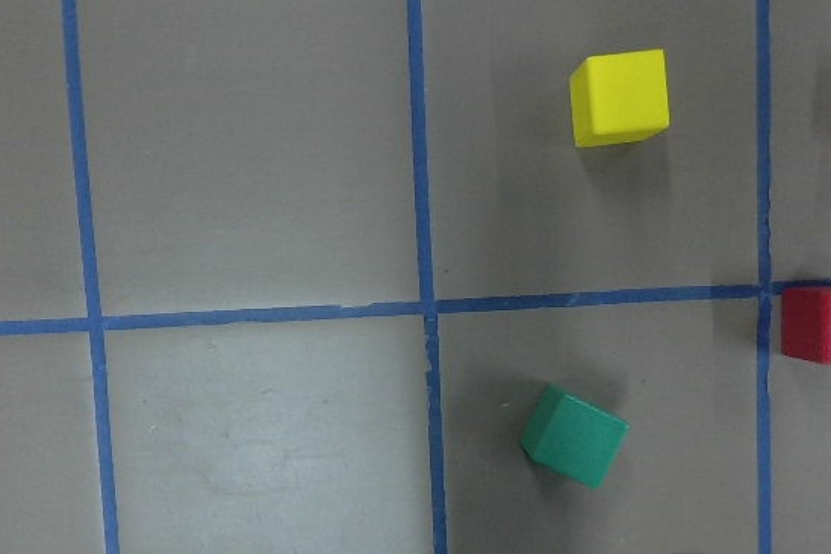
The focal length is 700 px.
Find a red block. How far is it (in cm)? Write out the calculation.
Location: (825, 321)
Opposite edges: (828, 288), (828, 362)
Size in pixels = 362 - 288 = 74 px
True size ≈ 4.8 cm
Depth = focal length * true size / size in pixels = 700 * 4.8 / 74 = 45.4 cm
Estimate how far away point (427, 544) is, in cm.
51.4
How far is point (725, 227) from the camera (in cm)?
49.9
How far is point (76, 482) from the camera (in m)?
0.509
